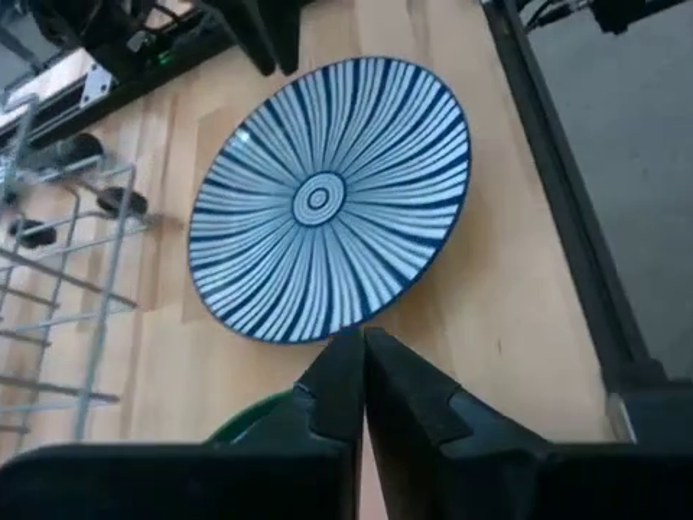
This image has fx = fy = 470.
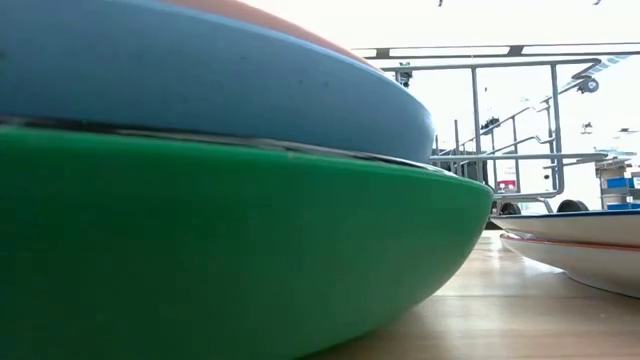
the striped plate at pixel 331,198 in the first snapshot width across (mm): 210
